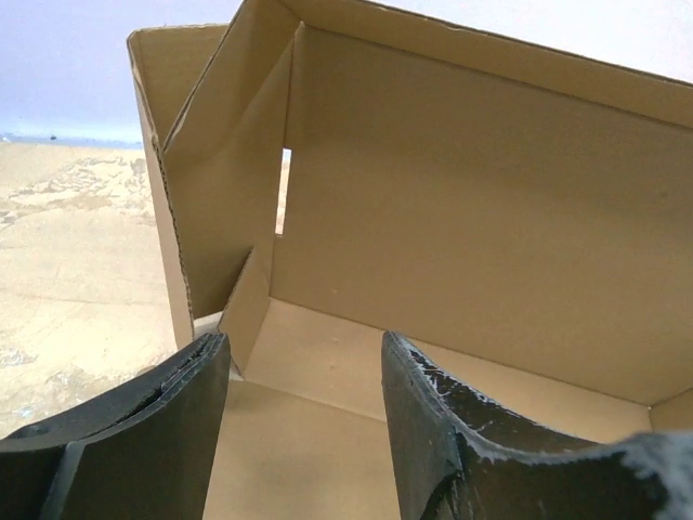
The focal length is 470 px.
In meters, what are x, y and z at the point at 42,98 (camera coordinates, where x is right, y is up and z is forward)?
(-0.283, 0.150, 0.418)

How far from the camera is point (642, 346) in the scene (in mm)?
268

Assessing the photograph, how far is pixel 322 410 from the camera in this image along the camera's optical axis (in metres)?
0.270

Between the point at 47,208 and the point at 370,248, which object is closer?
the point at 370,248

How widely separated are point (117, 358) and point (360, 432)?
151 millimetres

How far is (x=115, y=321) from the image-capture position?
0.954 feet

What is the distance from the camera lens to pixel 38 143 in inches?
15.95

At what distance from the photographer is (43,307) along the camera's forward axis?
0.946 ft

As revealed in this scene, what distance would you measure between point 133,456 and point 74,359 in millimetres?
235

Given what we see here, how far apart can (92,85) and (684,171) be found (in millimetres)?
451

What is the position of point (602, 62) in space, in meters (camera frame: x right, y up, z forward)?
(0.088, 0.068, 0.163)

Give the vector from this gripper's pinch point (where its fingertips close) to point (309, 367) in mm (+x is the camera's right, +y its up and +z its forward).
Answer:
(-9, -40, 138)

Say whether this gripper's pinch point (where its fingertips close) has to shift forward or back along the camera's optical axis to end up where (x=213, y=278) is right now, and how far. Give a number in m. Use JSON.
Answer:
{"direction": "forward", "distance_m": 0.070}

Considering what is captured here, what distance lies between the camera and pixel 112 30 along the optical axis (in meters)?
0.387

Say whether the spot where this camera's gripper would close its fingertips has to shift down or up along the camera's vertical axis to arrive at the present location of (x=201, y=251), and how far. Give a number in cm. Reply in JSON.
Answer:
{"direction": "up", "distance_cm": 3.0}

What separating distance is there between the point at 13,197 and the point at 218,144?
0.912ft

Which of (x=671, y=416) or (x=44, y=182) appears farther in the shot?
(x=44, y=182)

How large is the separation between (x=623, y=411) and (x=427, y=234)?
17.7 cm

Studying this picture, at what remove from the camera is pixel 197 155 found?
166 millimetres

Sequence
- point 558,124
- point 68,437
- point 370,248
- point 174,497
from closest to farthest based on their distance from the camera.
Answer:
point 68,437 < point 174,497 < point 558,124 < point 370,248

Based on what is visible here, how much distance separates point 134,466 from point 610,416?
0.303 metres

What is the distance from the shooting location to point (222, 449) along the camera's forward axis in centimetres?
24.6

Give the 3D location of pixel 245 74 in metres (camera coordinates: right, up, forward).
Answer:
(-0.038, 0.070, 0.174)

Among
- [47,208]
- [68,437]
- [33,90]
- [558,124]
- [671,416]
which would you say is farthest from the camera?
[33,90]

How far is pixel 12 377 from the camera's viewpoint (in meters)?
0.253

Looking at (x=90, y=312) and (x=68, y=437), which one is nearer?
(x=68, y=437)

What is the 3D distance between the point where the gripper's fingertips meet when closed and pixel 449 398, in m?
0.066
